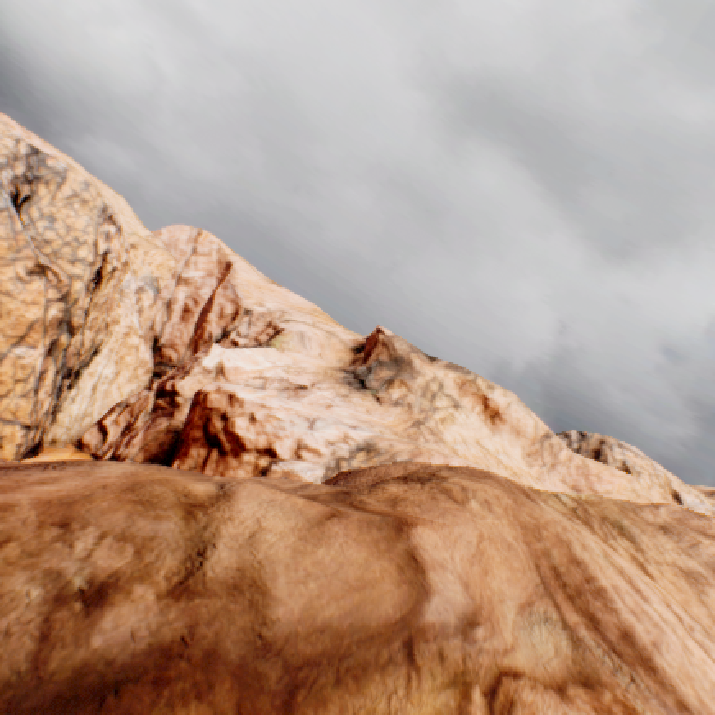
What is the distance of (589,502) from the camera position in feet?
36.2

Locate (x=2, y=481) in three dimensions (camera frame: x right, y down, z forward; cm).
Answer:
(-322, 111, 516)

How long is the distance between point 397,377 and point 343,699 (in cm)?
3344

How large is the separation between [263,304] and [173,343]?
27.0ft

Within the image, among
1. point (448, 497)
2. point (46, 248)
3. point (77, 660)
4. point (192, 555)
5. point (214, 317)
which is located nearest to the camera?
point (77, 660)

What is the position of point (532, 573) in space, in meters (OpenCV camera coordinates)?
(1.99, 2.42, 6.03)

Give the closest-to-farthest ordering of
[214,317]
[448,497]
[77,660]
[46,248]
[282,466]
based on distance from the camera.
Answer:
[77,660] < [448,497] < [282,466] < [46,248] < [214,317]

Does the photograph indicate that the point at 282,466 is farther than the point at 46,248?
No

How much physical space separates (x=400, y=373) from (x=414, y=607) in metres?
34.0

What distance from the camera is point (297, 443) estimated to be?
2605cm

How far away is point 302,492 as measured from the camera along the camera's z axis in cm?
697

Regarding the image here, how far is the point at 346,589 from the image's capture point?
428cm

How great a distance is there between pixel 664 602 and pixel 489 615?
3907mm

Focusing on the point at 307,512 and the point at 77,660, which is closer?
the point at 77,660

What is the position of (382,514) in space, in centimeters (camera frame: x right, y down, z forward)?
(29, 160, 558)

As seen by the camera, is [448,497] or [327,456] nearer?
[448,497]

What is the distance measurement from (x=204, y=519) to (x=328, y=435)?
22.2 m

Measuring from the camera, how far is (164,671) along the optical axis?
3474mm

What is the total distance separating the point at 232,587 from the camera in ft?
13.2

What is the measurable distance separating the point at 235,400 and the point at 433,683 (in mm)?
24014

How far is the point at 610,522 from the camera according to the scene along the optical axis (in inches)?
406

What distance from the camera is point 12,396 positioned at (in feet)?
95.6

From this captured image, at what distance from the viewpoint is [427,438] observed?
31908 millimetres
